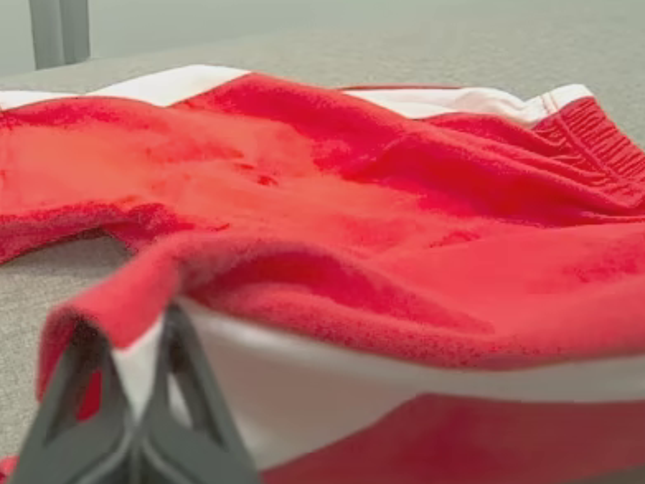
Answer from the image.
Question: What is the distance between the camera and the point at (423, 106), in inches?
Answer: 15 in.

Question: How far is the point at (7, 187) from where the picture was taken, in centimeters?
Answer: 31 cm.

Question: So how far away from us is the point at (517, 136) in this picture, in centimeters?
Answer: 37 cm.

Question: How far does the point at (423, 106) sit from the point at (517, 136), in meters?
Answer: 0.04 m.

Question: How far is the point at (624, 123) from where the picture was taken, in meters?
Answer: 0.46 m.

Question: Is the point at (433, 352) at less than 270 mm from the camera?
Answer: Yes.

